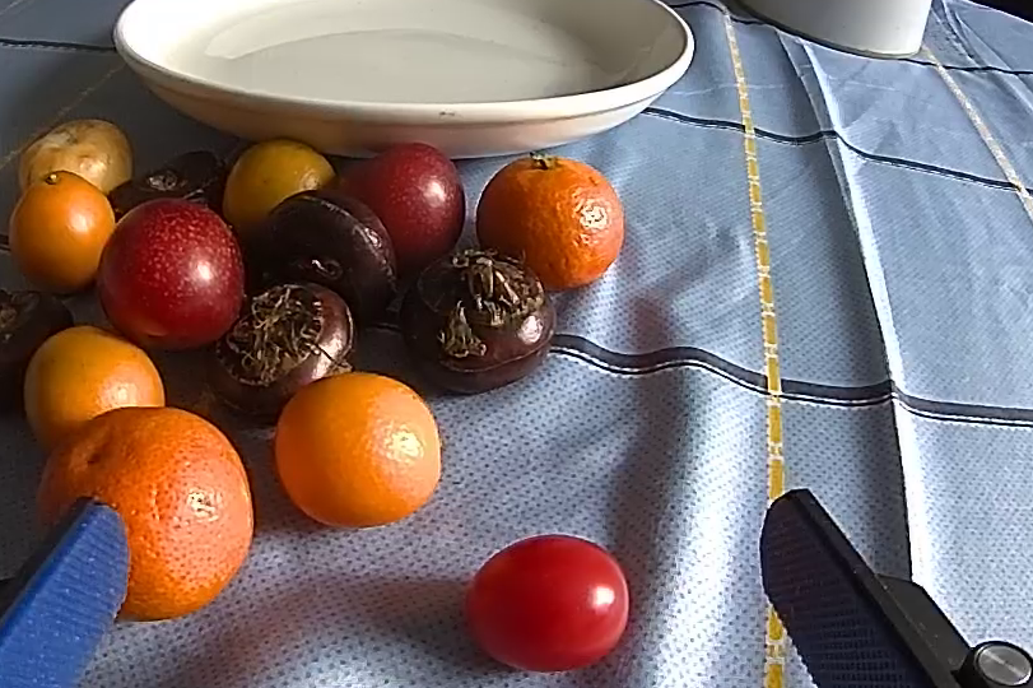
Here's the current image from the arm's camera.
> To bring the camera into contact with one of the dark fruit @ (475, 316) or the small red tomato @ (545, 604), which needs more travel?
A. the dark fruit
B. the small red tomato
A
> If the two objects were actually the same size, which would look smaller in the image, the small red tomato @ (545, 604) or the dark fruit @ (475, 316)?
A. the small red tomato
B. the dark fruit
B
